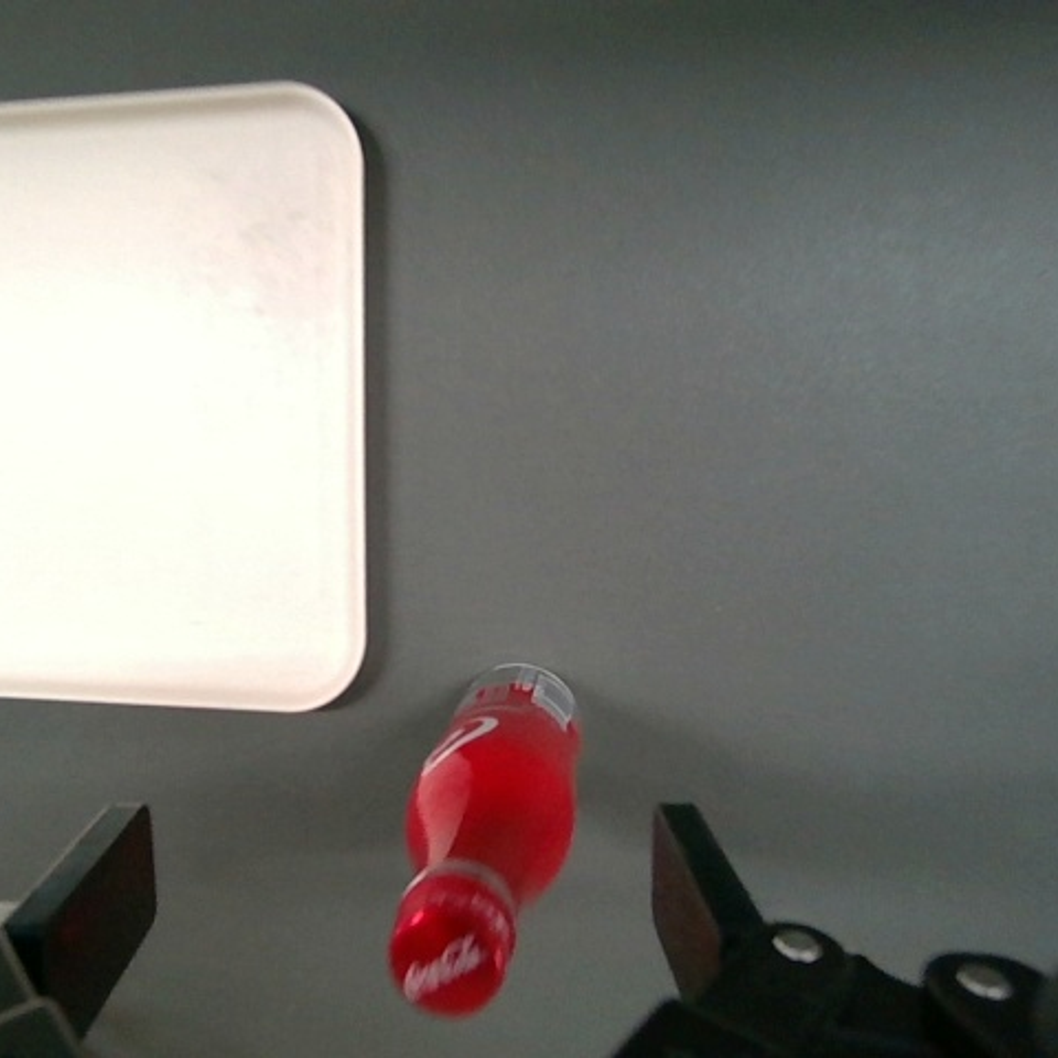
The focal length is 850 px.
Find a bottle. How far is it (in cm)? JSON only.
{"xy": [492, 794], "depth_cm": 23.9}
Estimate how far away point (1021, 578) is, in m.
0.332
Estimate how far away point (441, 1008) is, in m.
0.184
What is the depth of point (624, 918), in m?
0.362
